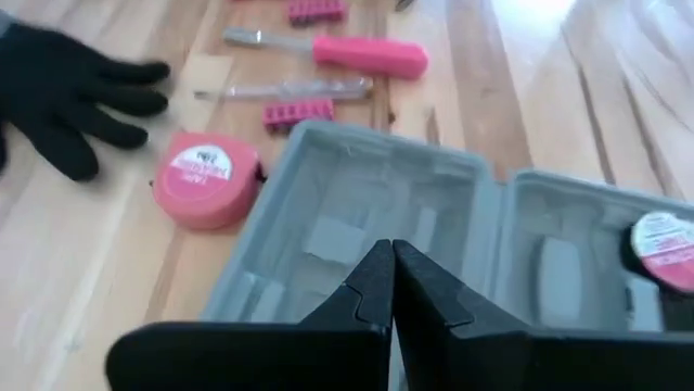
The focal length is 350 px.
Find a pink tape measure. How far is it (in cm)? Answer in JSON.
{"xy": [206, 178], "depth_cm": 21.1}
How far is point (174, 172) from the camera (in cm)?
21.2
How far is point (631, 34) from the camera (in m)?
0.299
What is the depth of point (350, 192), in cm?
22.8
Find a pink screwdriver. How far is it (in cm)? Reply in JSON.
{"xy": [358, 53], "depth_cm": 26.6}
